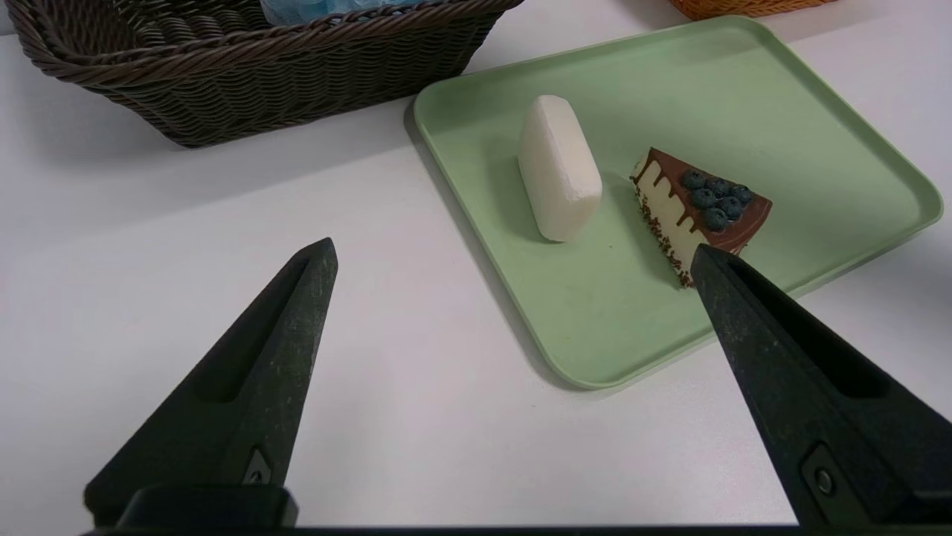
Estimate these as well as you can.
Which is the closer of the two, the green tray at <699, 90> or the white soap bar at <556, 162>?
the white soap bar

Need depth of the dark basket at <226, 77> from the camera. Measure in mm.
280mm

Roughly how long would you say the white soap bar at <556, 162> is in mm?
91mm

